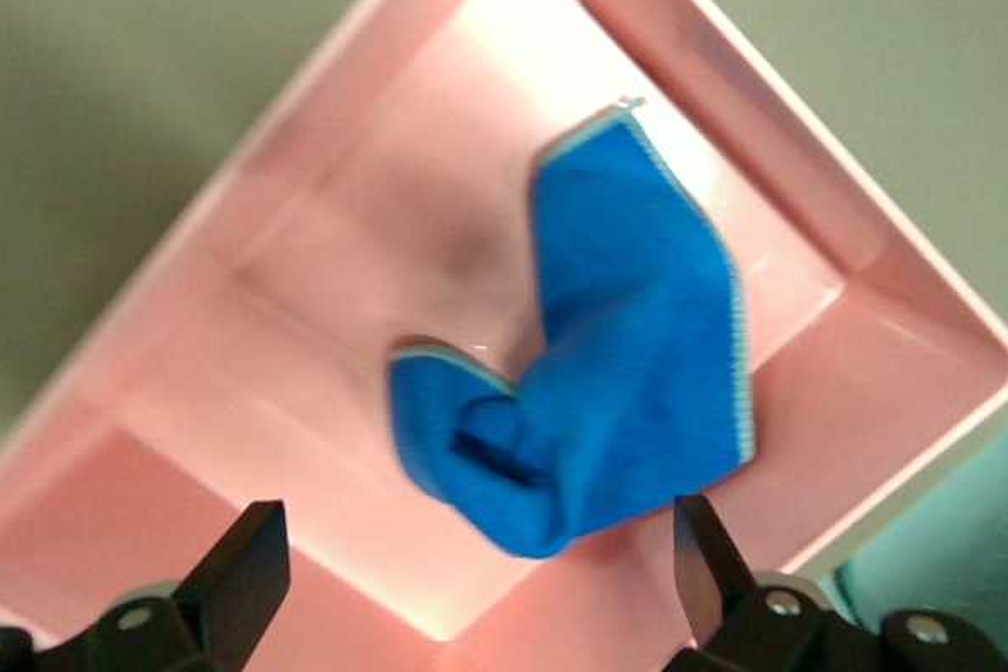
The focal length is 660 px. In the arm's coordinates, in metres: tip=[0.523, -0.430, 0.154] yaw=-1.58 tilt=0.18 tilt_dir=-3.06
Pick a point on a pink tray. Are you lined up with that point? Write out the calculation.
Pink tray: pixel (362, 223)
Going straight down, the gripper lands at: (495, 296)
Offset right in the image ≈ -0.060 m
Offset up in the image ≈ 0.036 m
Image right, in the arm's axes = (cos(yaw), sin(yaw)) = (cos(-1.58), sin(-1.58)) = (-0.009, -1.000)
Image up, in the arm's axes = (-sin(yaw), cos(yaw)) = (1.000, -0.009)
Move = offset right × image right + offset up × image up = -0.060 × (-0.009, -1.000) + 0.036 × (1.000, -0.009) = (0.037, 0.060) m
Goal = tip + move = (0.523, -0.430) + (0.037, 0.060) = (0.560, -0.370) m
Distance to move = √(0.037² + 0.060²) = 0.070 m
Lined up (within 0.02 m)? 0.070 ≥ 0.02, so no
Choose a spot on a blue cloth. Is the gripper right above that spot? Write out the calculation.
Blue cloth: pixel (630, 413)
Going straight down, the gripper lands at: (495, 296)
Offset right in the image ≈ 0.057 m
Offset up in the image ≈ -0.035 m
Image right, in the arm's axes = (cos(yaw), sin(yaw)) = (cos(-1.58), sin(-1.58)) = (-0.009, -1.000)
Image up, in the arm's axes = (-sin(yaw), cos(yaw)) = (1.000, -0.009)
Move = offset right × image right + offset up × image up = 0.057 × (-0.009, -1.000) + (-0.035) × (1.000, -0.009) = (-0.036, -0.057) m
Goal = tip + move = (0.523, -0.430) + (-0.036, -0.057) = (0.487, -0.487) m
Distance to move = √((-0.036)² + (-0.057)²) = 0.067 m
Lined up (within 0.02 m)? 0.067 ≥ 0.02, so no
